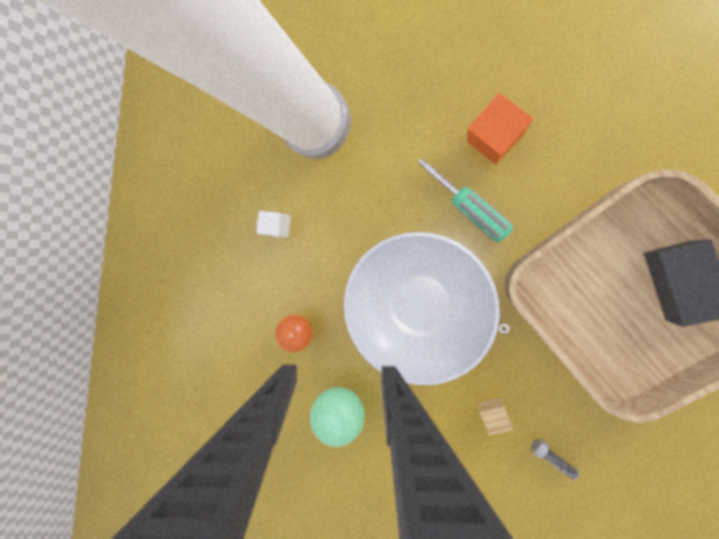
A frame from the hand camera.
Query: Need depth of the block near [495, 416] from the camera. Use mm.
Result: 351 mm
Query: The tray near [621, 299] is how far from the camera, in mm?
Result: 329 mm
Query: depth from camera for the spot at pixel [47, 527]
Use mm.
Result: 567 mm
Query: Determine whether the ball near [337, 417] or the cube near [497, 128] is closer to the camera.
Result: The cube
